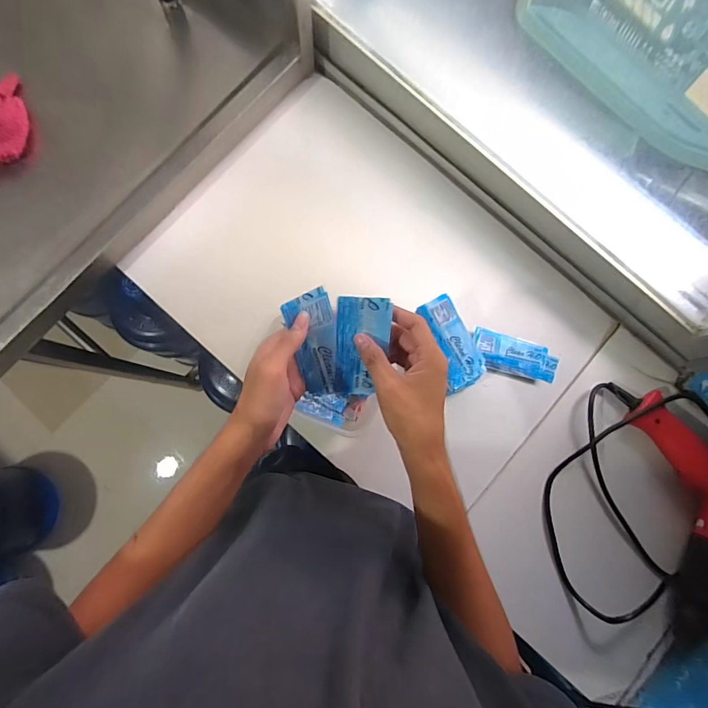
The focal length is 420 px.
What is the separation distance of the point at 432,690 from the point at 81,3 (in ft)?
3.327

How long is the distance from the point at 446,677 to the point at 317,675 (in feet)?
0.282

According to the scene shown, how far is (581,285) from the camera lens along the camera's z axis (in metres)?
0.606

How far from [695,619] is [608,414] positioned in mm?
256

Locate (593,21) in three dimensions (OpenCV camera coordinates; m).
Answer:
(0.202, -0.280, 0.364)

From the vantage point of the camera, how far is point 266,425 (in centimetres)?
36.2

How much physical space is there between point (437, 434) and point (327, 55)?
57.8 cm

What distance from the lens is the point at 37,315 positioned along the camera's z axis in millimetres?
535

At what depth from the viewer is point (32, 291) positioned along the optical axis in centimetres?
54.1

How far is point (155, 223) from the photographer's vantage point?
23.18 inches

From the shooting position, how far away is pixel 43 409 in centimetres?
134.1

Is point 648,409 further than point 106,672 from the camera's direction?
Yes

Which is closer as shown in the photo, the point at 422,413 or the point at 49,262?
the point at 422,413

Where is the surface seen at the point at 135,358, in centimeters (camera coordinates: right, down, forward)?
(-68.4, 1.7, 132.1)

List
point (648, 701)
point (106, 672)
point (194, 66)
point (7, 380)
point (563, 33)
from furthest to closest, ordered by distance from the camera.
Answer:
1. point (7, 380)
2. point (194, 66)
3. point (648, 701)
4. point (563, 33)
5. point (106, 672)

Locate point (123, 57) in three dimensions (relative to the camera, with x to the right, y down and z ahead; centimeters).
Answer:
(-39.5, -50.9, 74.1)

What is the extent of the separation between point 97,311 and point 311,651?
3.439 feet

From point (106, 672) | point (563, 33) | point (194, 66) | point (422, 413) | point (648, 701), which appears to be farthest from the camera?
point (194, 66)

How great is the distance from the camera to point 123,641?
239 mm

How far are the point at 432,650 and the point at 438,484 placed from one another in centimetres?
11.9

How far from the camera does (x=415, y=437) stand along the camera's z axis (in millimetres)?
351

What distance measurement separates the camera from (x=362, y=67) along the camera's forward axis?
23.87 inches

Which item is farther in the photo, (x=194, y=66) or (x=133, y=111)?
(x=194, y=66)
